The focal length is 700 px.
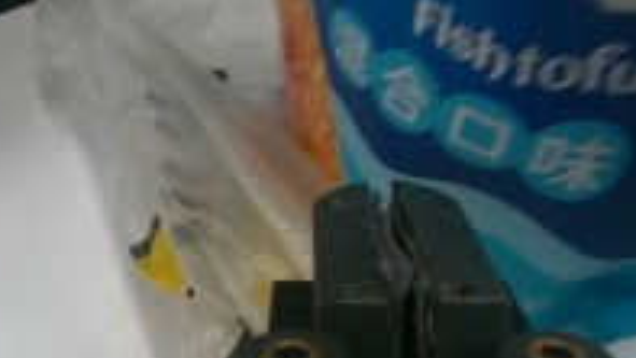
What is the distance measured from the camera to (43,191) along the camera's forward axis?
0.839 ft

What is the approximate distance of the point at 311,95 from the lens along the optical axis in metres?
0.159

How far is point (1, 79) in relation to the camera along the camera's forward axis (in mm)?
303

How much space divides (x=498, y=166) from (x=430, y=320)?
0.136 ft

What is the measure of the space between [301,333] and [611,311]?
0.255 feet

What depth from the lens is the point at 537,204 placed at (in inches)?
4.63

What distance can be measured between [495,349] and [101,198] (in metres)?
0.200

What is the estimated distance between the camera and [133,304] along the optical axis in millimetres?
219

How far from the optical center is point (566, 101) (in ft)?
0.337

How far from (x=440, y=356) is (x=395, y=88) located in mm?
58

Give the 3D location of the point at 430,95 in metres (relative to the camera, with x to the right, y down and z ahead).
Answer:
(0.019, -0.014, 0.117)

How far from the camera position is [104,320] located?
8.50 inches

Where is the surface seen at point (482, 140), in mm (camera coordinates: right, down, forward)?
(27, -6, 115)

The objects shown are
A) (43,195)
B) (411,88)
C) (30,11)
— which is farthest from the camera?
(30,11)

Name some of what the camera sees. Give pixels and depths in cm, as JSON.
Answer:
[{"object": "blue pouch", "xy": [608, 27], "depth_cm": 9.3}]

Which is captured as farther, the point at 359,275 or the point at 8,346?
the point at 8,346

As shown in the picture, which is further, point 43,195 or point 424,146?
point 43,195

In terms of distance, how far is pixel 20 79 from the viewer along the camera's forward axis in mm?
301
